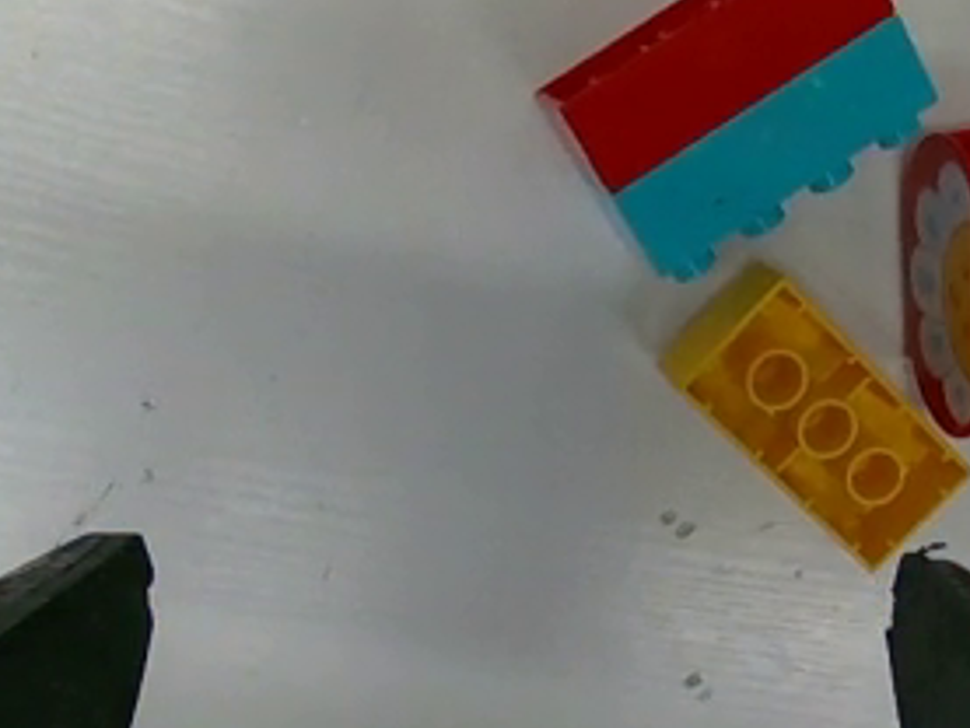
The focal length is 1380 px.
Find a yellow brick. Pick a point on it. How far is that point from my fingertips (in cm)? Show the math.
Where the fingertips would meet: pixel (511, 576), depth: about 14.9 cm
Yellow brick: pixel (758, 358), depth: about 28.1 cm
Ahead = object depth - fingertip depth = 28.1 - 14.9 = 13.2 cm
Right of the fingertips: about 4.5 cm
Down from the fingertips: about -3.0 cm
Total distance = sqrt(ahead^2 + right^2 + down^2) = sqrt(13.2^2 + 4.5^2 + (-3.0)^2) = 14.3 cm
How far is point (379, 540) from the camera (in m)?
0.302
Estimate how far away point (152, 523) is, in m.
0.293
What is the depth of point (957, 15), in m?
0.288
